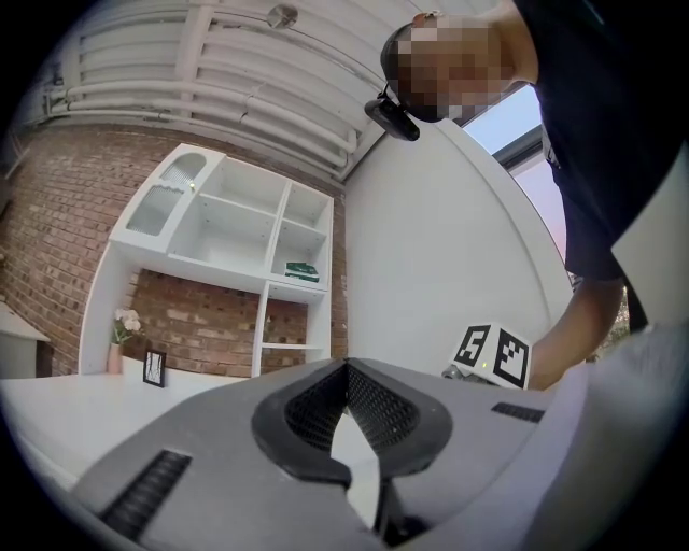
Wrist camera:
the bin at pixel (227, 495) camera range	Not in this picture.
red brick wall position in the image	(205, 323)
